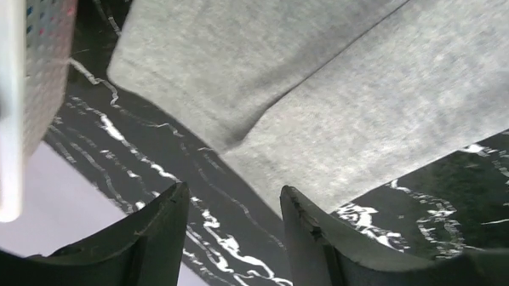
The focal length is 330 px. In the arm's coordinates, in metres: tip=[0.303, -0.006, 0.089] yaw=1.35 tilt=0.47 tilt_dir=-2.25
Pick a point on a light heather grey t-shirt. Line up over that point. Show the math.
Light heather grey t-shirt: at (333, 65)
Going straight down, the gripper lands at: (290, 108)
Offset right in the image: about 0.021 m
Offset up in the image: about 0.033 m
Image right, in the arm's axes = (cos(yaw), sin(yaw)) = (cos(1.35), sin(1.35)) = (0.219, 0.976)
Image up, in the arm's axes = (-sin(yaw), cos(yaw)) = (-0.976, 0.219)
Move = offset right * image right + offset up * image up = 0.021 * (0.219, 0.976) + 0.033 * (-0.976, 0.219) = (-0.028, 0.028) m
New position = tip + move = (0.303, -0.006) + (-0.028, 0.028) = (0.275, 0.022) m
Length of the move = sqrt((-0.028)^2 + 0.028^2) = 0.040 m
Lined up to begin with (within 0.02 m)? 0.040 >= 0.02, so no
